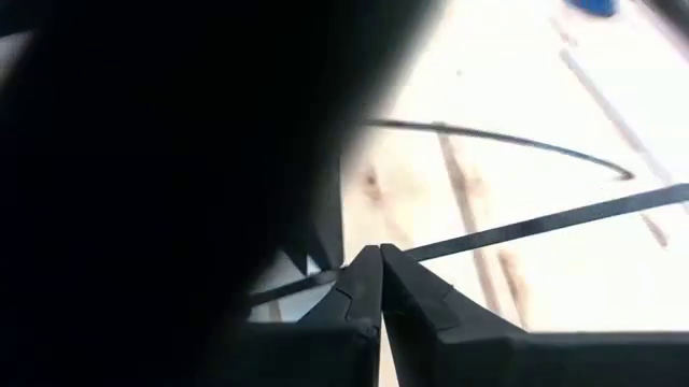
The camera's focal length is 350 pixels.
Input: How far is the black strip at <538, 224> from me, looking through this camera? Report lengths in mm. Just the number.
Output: 211
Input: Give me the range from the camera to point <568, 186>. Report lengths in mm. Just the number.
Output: 235
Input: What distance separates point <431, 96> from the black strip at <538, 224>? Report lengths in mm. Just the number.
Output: 118
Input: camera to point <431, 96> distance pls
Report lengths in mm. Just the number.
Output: 262
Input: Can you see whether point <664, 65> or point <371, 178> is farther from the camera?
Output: point <664, 65>
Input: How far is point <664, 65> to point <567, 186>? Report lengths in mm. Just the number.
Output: 260
